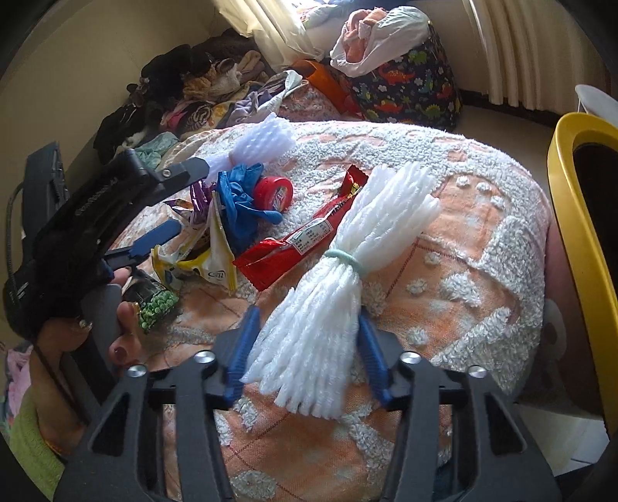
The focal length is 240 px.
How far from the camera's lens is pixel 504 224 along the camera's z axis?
107mm

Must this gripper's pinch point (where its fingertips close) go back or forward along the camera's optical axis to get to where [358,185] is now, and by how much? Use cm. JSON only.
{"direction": "forward", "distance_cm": 2.3}

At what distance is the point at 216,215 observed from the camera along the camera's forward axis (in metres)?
0.165

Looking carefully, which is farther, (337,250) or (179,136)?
(179,136)

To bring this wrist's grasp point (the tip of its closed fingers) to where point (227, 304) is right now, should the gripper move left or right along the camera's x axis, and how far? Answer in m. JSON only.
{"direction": "left", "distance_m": 0.060}

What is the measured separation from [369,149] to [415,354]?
0.561ft

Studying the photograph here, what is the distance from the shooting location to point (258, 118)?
39.63 inches

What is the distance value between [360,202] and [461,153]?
0.109 metres

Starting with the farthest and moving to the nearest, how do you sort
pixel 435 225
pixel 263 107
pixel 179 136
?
pixel 179 136
pixel 263 107
pixel 435 225

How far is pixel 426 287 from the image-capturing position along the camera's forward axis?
0.111 metres

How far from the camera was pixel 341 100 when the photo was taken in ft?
4.021

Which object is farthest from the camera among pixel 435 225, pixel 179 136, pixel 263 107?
pixel 179 136

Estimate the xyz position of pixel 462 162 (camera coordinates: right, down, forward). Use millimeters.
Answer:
(117, -69, 141)

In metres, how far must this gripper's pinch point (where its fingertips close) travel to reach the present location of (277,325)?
0.037

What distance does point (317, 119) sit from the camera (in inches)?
44.52

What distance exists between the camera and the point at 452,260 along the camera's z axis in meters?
0.112

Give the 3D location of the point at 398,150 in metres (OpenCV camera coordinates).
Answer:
(0.075, -0.085, 0.173)

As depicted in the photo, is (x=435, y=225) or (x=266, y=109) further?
(x=266, y=109)

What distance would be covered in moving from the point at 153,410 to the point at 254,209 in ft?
0.475

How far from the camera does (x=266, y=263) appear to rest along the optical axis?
5.53 inches

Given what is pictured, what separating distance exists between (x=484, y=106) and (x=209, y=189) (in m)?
1.315

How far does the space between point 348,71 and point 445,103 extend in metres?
0.421

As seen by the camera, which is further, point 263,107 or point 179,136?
point 179,136

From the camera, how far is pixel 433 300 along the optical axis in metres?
0.106

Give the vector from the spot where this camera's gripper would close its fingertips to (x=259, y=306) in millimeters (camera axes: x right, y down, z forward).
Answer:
(-33, -2, 20)

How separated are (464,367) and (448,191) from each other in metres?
0.109

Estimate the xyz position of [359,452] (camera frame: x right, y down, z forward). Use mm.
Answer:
(24, 94, 81)
